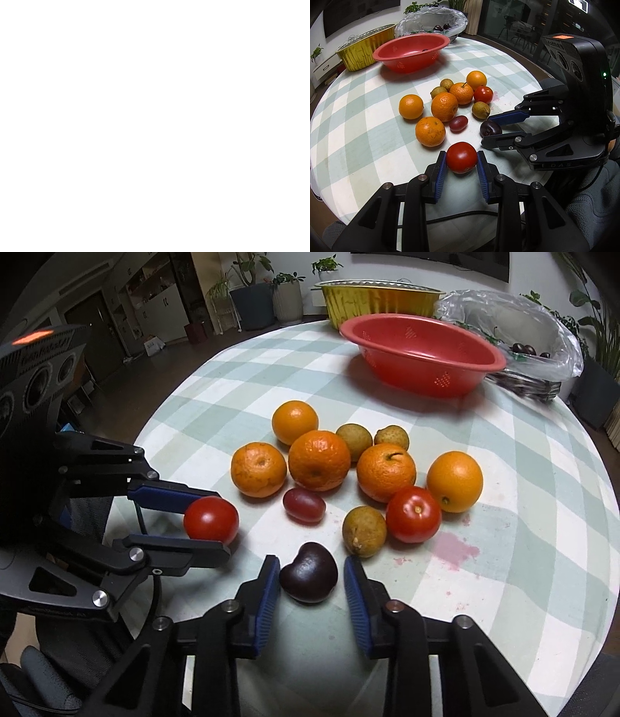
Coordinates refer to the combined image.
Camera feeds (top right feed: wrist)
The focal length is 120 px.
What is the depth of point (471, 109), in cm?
19.0
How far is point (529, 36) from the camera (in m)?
1.564
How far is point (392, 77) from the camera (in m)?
0.222
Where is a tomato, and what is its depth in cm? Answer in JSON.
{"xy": [461, 157], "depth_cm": 10.4}
